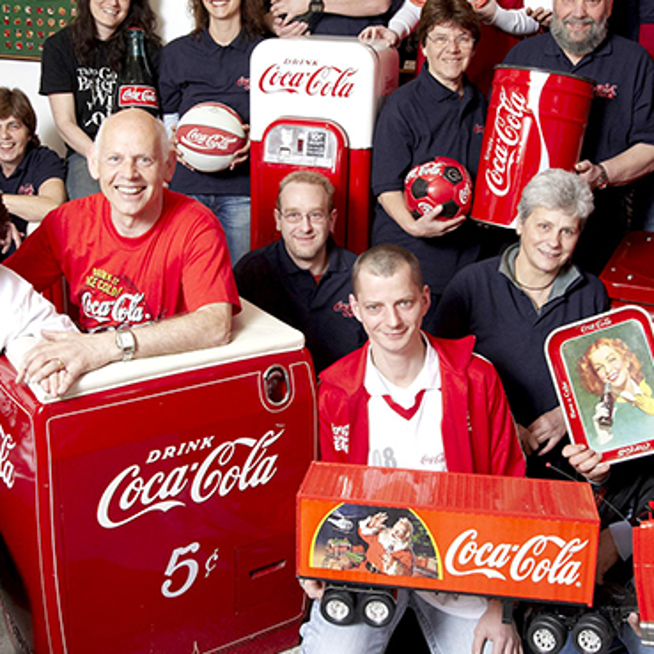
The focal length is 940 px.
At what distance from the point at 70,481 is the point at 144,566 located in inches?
13.1

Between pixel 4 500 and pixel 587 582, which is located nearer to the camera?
pixel 587 582

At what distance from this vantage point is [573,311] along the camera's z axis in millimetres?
2735

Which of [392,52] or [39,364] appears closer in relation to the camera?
[39,364]

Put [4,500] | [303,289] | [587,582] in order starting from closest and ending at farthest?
[587,582] < [4,500] < [303,289]

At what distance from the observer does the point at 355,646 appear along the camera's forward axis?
8.02 ft

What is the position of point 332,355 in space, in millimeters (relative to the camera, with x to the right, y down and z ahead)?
(21, 93, 3203)

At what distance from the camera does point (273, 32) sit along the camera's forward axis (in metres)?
3.85

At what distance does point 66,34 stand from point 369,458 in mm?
2810

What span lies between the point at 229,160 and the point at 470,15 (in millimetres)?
1120

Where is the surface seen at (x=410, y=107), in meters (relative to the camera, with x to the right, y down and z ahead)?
(0.30, -0.78, 3.28)

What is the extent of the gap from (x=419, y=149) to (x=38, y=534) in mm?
1788

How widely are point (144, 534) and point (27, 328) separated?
0.61 metres

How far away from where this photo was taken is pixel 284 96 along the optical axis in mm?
3472

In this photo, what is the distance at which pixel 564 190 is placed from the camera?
8.64 feet

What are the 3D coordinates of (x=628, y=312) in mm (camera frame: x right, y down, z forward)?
(799, -38, 2431)

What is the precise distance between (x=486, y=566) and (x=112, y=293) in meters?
1.30

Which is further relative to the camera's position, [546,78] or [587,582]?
[546,78]

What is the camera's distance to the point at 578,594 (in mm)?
2064

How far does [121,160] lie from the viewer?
2526 millimetres

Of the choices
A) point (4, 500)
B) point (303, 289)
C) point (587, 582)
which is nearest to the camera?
point (587, 582)

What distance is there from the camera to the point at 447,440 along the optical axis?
2.42 m

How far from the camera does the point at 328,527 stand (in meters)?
2.12
